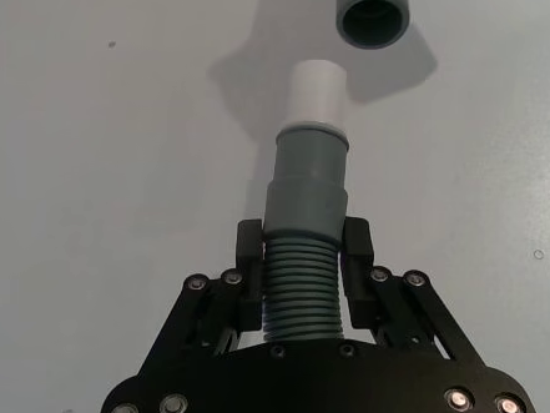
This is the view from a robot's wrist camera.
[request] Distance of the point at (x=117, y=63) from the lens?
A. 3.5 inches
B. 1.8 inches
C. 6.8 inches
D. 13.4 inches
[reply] D
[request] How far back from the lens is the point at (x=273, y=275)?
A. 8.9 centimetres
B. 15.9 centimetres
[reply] B
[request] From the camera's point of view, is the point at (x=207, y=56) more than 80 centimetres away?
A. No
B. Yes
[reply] A
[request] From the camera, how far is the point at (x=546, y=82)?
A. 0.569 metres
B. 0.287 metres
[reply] B
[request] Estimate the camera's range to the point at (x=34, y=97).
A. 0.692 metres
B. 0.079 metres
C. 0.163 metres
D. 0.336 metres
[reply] D
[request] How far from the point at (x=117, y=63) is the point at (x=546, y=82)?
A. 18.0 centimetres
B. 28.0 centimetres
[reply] B
